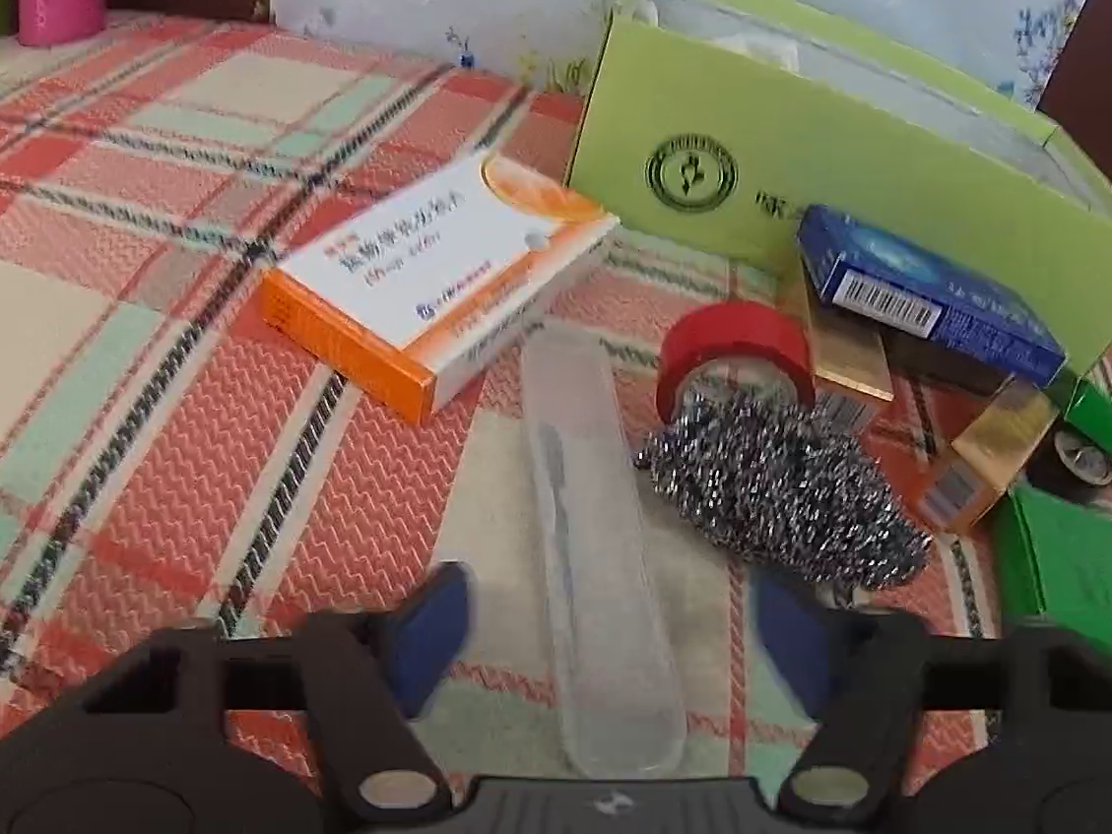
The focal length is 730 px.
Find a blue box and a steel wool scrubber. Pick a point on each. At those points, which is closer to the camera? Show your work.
Blue box: pixel (928, 292), depth ≈ 24.1 cm
Steel wool scrubber: pixel (780, 484), depth ≈ 17.7 cm
Comparison: 17.7 < 24.1
Answer: steel wool scrubber
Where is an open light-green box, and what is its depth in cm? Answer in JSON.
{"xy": [839, 164], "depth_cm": 26.5}
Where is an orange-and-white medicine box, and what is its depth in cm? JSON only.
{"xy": [435, 283], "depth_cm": 21.3}
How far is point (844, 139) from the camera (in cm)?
25.8
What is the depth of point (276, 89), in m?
0.312
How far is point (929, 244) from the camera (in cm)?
28.3
